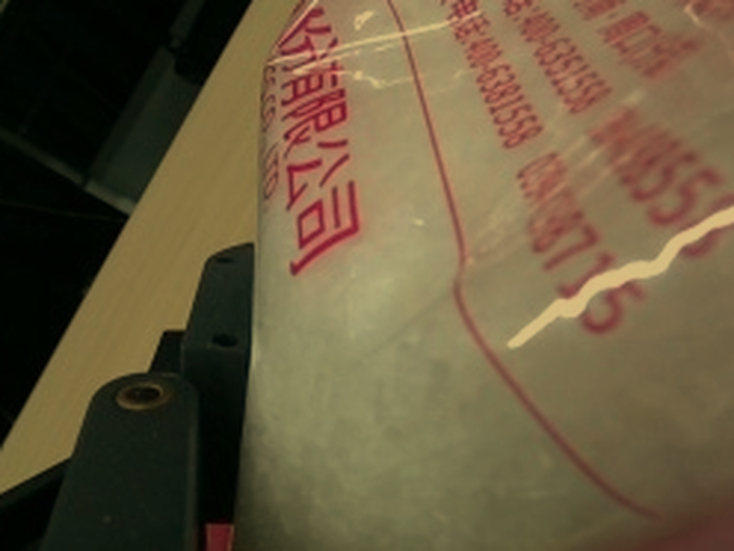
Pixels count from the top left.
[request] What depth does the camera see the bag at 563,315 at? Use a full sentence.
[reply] The camera is separated from the bag at 563,315 by 2.4 inches.
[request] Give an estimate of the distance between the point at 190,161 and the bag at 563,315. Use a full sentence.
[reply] The 3D distance between the point at 190,161 and the bag at 563,315 comes to 15.8 inches.
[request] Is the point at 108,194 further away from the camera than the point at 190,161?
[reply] Yes
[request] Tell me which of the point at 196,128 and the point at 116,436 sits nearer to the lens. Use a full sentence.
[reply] Of the point at 196,128 and the point at 116,436, the shallower in depth is the point at 116,436.
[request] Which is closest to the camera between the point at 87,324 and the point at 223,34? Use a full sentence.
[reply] Between the point at 87,324 and the point at 223,34, the one more in the foreground is the point at 87,324.
